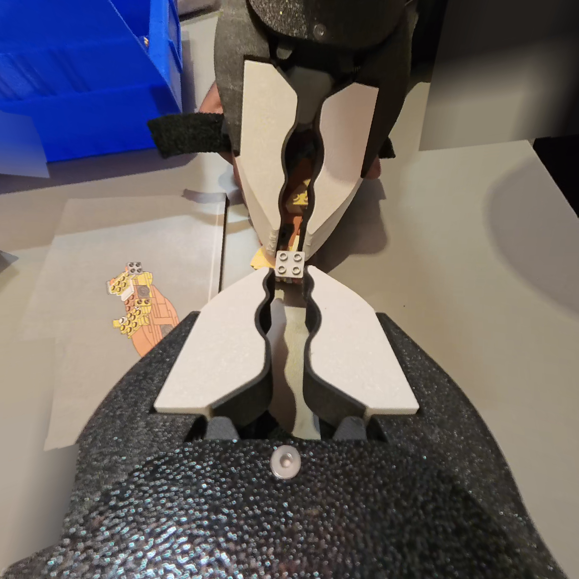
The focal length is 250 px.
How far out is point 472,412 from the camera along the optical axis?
0.062m

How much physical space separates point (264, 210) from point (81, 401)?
15.1cm

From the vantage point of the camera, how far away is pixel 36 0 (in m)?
0.132

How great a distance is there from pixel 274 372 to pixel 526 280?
0.181 m

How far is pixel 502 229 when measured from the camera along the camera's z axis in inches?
7.40

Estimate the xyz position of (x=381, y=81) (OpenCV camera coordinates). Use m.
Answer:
(0.045, -0.102, 0.124)

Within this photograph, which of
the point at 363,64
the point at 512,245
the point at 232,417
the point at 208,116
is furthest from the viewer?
the point at 512,245

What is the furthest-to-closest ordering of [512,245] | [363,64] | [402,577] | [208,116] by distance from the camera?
1. [512,245]
2. [208,116]
3. [363,64]
4. [402,577]

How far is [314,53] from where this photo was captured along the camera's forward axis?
0.398ft

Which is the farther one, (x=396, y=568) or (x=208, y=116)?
(x=208, y=116)

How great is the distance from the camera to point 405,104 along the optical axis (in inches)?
9.59

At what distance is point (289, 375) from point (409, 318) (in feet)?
0.279

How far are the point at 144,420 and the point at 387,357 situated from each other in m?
0.067

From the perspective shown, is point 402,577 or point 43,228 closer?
point 402,577

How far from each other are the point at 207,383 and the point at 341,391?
36 mm

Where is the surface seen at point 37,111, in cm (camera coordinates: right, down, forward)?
(-18.1, -12.8, 18.1)

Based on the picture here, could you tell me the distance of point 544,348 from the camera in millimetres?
154

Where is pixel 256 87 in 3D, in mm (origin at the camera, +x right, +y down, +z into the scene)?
(-16, -96, 121)

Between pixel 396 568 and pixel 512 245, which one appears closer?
pixel 396 568

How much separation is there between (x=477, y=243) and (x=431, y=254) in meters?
0.036

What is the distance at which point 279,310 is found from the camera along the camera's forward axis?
0.546ft

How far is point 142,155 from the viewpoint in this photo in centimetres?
22.3

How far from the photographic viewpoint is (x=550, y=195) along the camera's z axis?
0.653 feet
